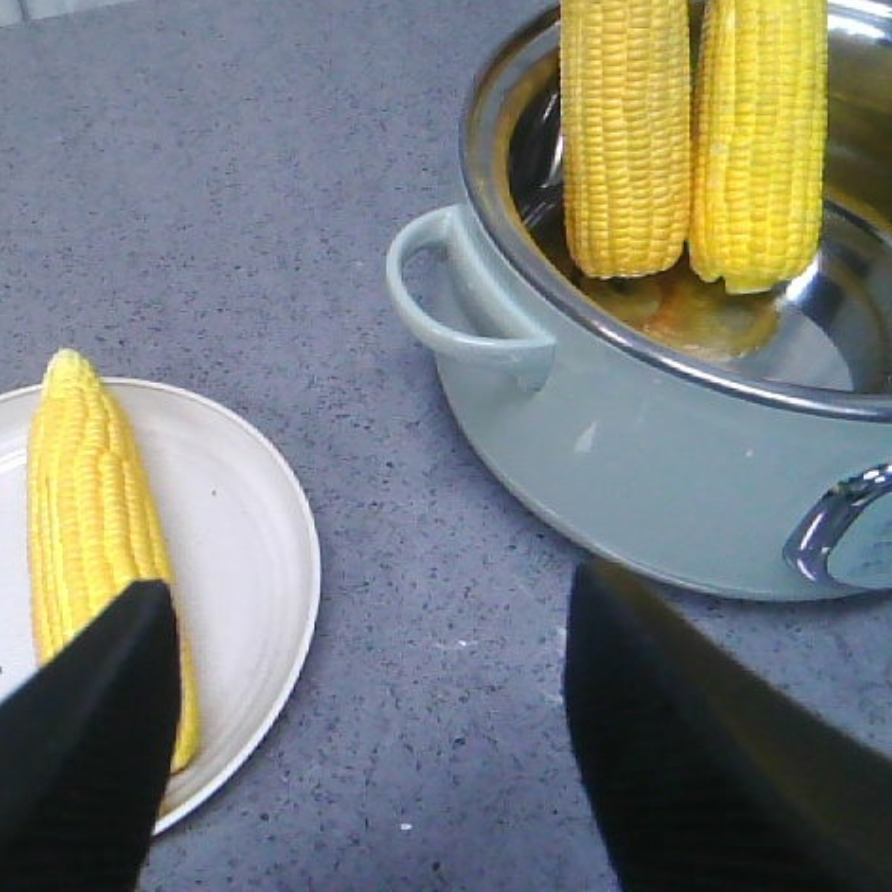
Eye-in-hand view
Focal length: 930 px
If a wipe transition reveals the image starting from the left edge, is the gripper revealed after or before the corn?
After

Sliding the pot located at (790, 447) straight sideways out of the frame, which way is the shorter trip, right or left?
Right

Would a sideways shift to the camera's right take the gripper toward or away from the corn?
Away from

